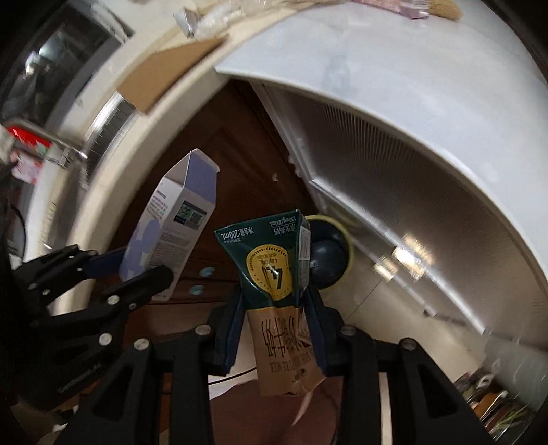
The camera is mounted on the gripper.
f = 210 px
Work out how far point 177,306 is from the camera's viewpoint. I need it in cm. Close to 49.9 cm.
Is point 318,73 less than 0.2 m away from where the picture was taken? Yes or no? yes
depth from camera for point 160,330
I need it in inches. I'd estimate 20.0 in.
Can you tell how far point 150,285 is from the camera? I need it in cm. Approximately 10.5 cm.
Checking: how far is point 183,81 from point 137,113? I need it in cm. That's roughly 9.1 cm.
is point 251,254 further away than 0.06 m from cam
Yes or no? yes
